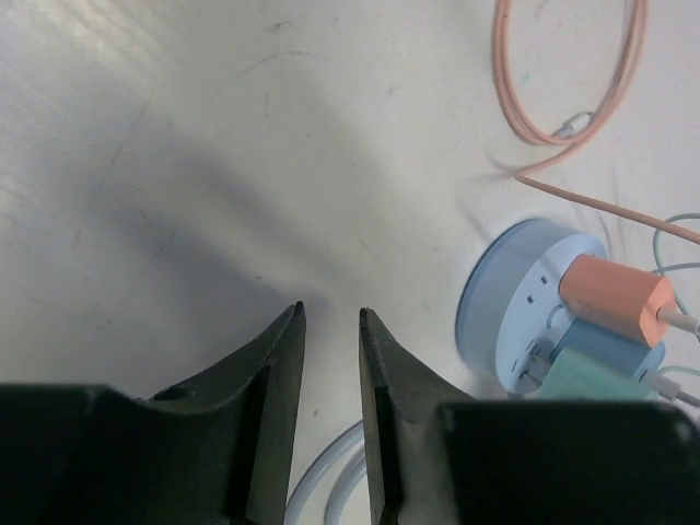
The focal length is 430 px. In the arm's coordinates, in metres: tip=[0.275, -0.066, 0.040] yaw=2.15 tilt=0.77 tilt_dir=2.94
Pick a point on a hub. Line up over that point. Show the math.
Hub: pixel (514, 295)
Where the gripper would land: (290, 286)
Error right in the image ≈ 0.110 m
Error up in the image ≈ -0.020 m
Image right, in the arm's axes = (cos(yaw), sin(yaw)) = (cos(2.15), sin(2.15)) = (-0.547, 0.837)
Image up, in the arm's axes = (-sin(yaw), cos(yaw)) = (-0.837, -0.547)
Move = error right × image right + error up × image up = 0.110 × (-0.547, 0.837) + (-0.020) × (-0.837, -0.547) = (-0.043, 0.103) m
New position = tip + move = (0.275, -0.066) + (-0.043, 0.103) = (0.232, 0.037) m
Distance to move = √((-0.043)² + 0.103²) = 0.112 m
Lined up before the move (within 0.02 m)? 0.112 ≥ 0.02, so no
